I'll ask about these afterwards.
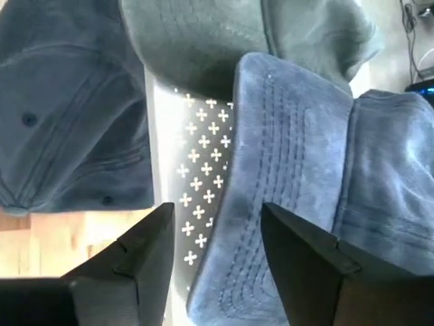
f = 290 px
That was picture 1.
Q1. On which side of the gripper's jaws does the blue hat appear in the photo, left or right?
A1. right

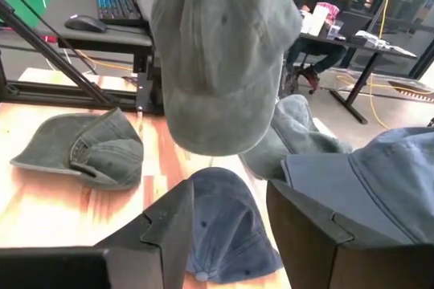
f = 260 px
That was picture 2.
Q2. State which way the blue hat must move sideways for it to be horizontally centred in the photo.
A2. left

